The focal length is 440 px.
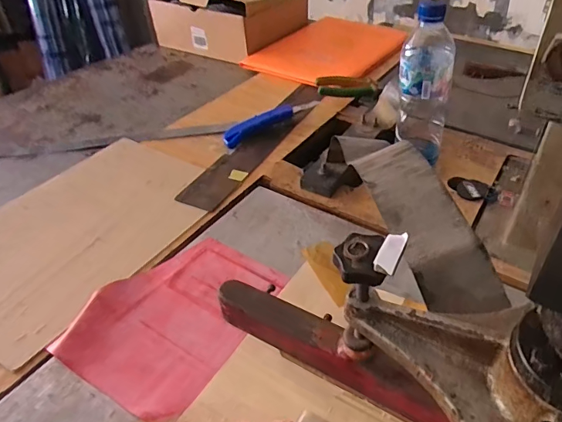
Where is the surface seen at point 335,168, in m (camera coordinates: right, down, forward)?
(0.077, -0.058, 0.603)

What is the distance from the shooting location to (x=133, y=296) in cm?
48.5

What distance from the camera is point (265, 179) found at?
637mm

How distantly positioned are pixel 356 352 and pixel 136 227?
1.209 feet

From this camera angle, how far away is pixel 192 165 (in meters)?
0.67

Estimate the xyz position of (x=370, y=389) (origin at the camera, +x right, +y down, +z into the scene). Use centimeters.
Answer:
(6.7, 13.2, 31.9)

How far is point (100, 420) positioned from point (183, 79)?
2.314 ft

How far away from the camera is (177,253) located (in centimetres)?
53.5

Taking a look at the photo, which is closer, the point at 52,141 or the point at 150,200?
the point at 150,200

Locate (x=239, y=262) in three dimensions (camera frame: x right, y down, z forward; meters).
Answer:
(-0.045, 0.059, 0.513)

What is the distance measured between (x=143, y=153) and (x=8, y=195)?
0.620 feet

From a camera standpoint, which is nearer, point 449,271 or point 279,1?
point 449,271

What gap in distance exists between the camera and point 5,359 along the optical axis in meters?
0.44

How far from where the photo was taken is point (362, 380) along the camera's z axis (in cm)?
32.1

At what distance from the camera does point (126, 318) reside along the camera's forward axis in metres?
0.47

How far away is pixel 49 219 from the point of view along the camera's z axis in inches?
23.44

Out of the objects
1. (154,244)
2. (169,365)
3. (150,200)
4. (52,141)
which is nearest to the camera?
(169,365)

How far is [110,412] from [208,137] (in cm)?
46.4

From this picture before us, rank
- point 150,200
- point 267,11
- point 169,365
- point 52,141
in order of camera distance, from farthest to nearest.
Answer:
point 267,11, point 52,141, point 150,200, point 169,365

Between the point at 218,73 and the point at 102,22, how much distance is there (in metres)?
1.37

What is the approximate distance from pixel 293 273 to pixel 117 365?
19.2cm

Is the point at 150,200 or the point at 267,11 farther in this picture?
the point at 267,11

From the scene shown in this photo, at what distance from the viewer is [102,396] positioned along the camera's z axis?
0.41 m
